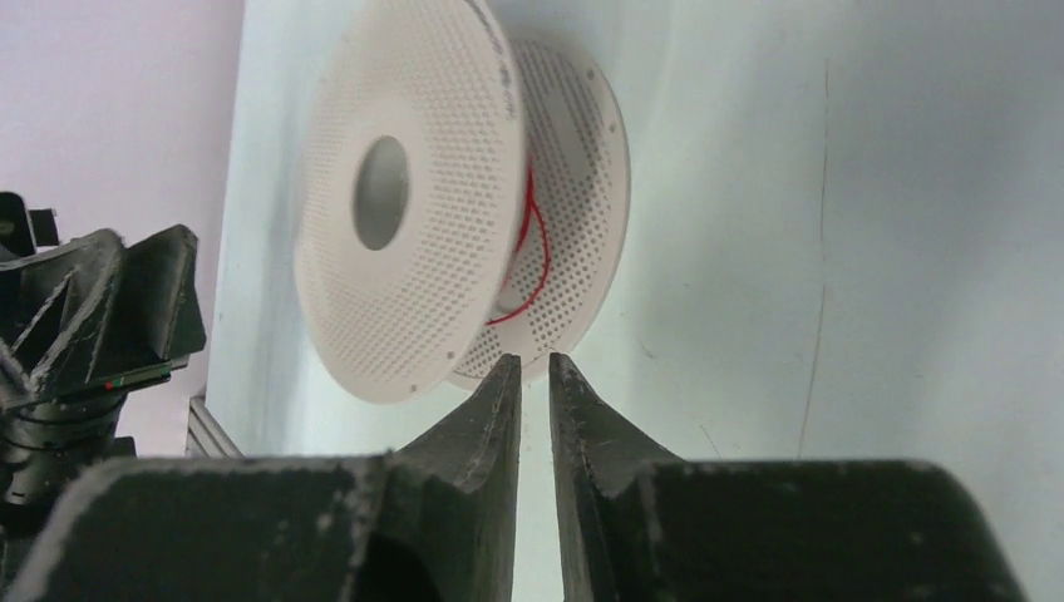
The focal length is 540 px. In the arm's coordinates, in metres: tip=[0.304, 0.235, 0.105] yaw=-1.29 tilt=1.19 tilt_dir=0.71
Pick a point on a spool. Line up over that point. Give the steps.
Spool: at (463, 107)
Going straight down, the gripper lands at: (690, 366)
Error right in the picture ≈ -0.052 m
Error up in the picture ≈ 0.097 m
Picture right, in the arm's axes = (cos(yaw), sin(yaw)) = (cos(-1.29), sin(-1.29)) = (0.277, -0.961)
Picture up, in the arm's axes = (-sin(yaw), cos(yaw)) = (0.961, 0.277)
Move = error right × picture right + error up × picture up = -0.052 × (0.277, -0.961) + 0.097 × (0.961, 0.277) = (0.079, 0.077) m
Goal = tip + move = (0.304, 0.235) + (0.079, 0.077) = (0.383, 0.312) m
Distance to move = √(0.079² + 0.077²) = 0.110 m
Lined up already (within 0.02 m)? 0.110 ≥ 0.02, so no
